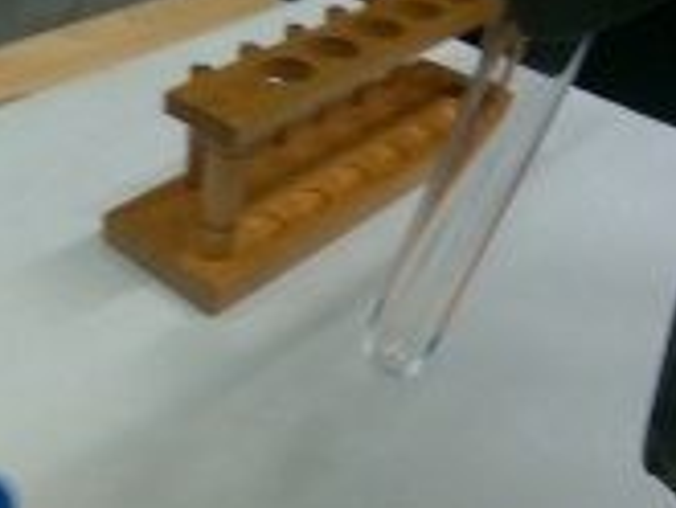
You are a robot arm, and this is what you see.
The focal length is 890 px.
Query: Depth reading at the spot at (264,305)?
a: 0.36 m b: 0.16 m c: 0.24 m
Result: a
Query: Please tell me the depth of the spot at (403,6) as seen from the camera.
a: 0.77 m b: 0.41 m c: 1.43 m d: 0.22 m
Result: b
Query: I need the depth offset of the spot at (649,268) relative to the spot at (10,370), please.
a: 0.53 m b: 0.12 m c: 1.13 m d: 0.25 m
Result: b
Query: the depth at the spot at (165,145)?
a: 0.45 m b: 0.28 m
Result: a
